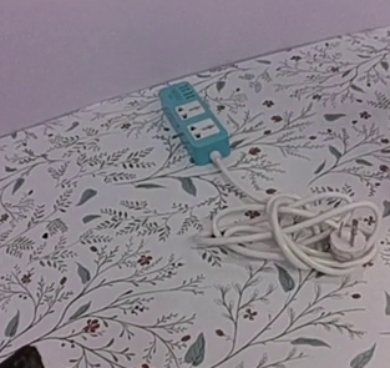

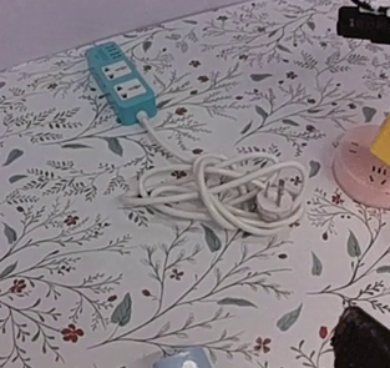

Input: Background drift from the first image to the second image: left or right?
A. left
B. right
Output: A
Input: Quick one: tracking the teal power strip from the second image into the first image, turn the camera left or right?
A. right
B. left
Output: A
